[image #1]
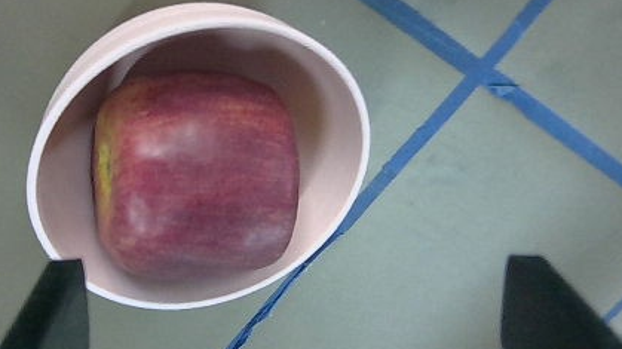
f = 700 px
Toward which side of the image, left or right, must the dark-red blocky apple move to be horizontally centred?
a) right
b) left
a
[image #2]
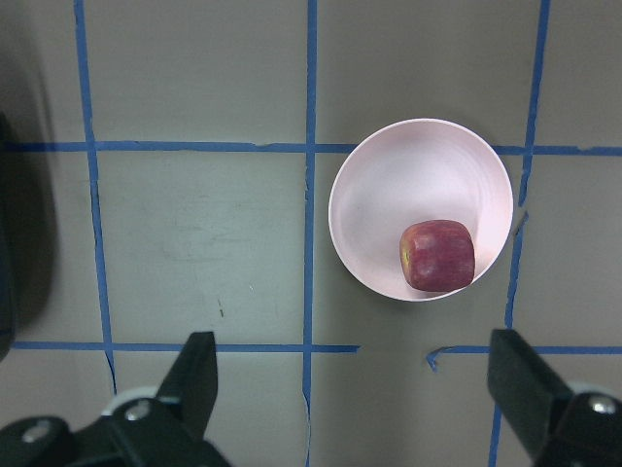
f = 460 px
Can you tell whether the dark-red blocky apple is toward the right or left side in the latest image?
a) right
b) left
a
